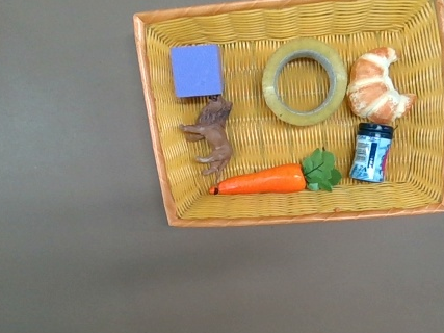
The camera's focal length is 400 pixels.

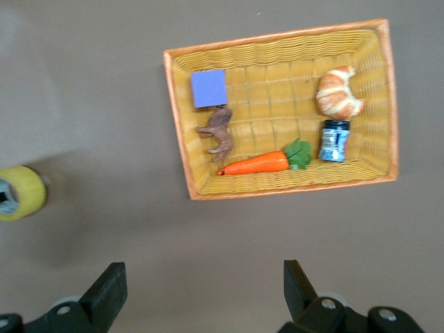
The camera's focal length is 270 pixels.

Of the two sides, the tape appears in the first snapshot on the right.
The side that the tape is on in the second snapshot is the left.
